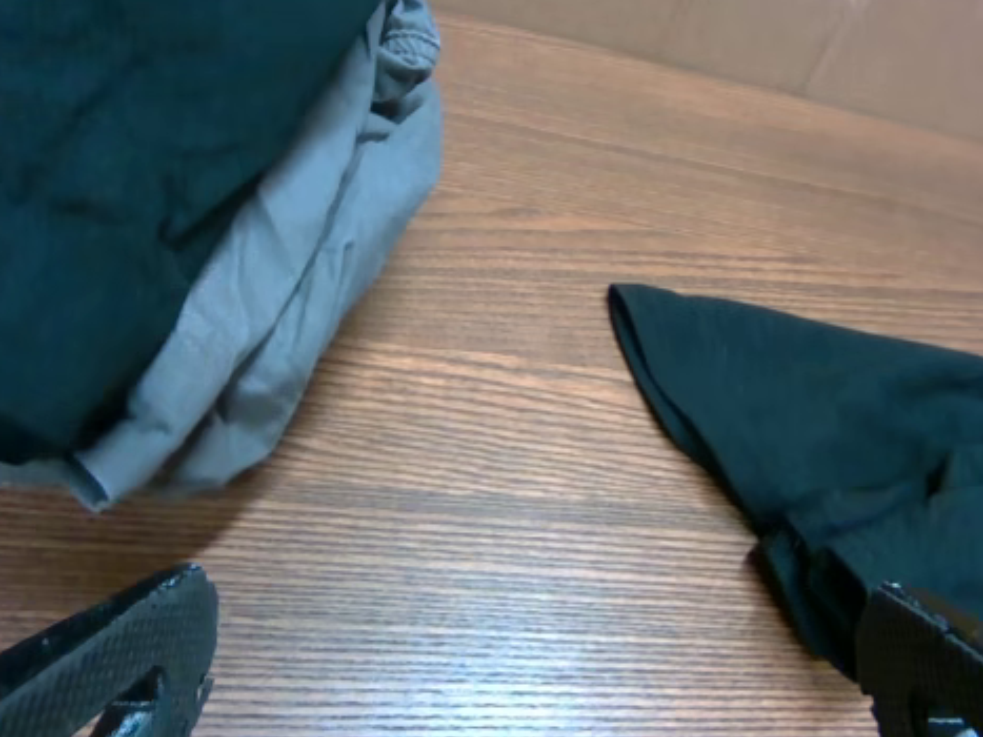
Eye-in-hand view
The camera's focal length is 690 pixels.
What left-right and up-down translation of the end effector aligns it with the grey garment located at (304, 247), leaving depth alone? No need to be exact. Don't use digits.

seven centimetres left, two centimetres up

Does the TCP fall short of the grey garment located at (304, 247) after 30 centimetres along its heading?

no

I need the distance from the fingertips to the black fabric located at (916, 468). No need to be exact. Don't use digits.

twenty-eight centimetres

